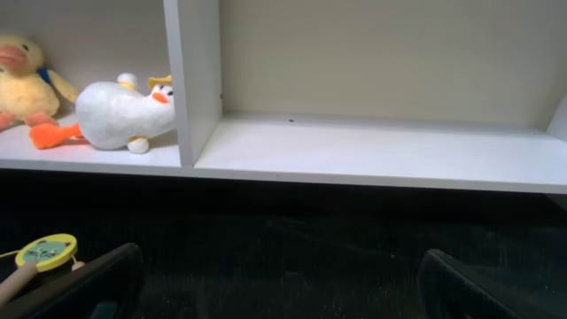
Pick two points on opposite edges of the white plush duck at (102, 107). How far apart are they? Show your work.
True size ≈ 7.1 cm
Edges: (101, 148), (104, 83)
Size in the image = √((104 − 101)² + (148 − 83)²) = 65 px
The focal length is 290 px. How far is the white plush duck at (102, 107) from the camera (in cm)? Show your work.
Depth = focal length × true size / size in the image = 290 × 7.1 / 65 = 31.7 cm
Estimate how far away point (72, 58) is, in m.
0.42
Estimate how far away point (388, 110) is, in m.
0.47
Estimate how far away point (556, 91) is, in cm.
44.6
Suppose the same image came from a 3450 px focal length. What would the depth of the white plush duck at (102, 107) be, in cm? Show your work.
Depth = focal length × true size / size in the image = 3450 × 7.1 / 65 = 376.8 cm
